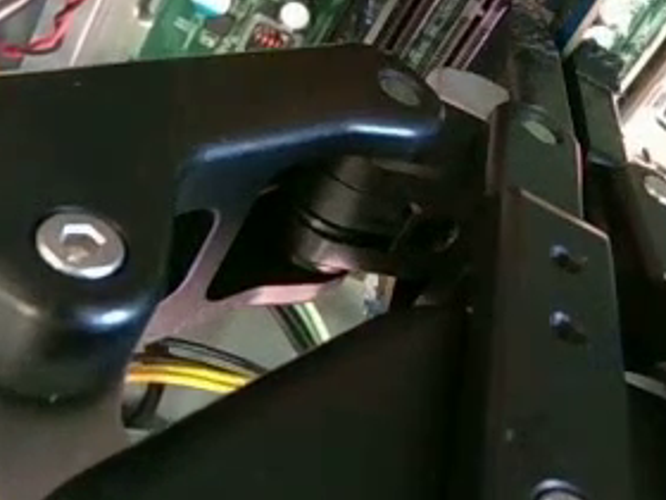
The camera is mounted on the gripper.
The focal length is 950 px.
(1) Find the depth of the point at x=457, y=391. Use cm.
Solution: 8.1 cm
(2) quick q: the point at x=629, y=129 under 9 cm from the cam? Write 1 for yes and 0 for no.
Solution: 0
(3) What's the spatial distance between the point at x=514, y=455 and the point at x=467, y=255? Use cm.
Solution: 3.5 cm
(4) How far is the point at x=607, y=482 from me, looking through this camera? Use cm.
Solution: 6.9 cm
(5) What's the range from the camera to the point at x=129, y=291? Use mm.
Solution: 73 mm
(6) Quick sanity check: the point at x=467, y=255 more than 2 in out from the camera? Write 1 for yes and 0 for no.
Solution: 1
